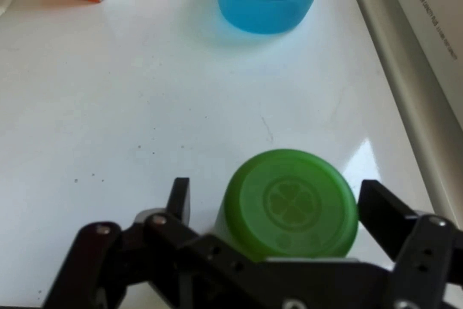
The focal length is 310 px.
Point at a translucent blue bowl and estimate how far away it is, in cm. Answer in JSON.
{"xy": [261, 16], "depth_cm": 32.5}
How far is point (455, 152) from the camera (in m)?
0.254
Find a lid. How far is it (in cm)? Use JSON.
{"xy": [292, 211], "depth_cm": 12.9}
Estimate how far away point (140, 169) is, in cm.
25.7
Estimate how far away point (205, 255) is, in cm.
8.9
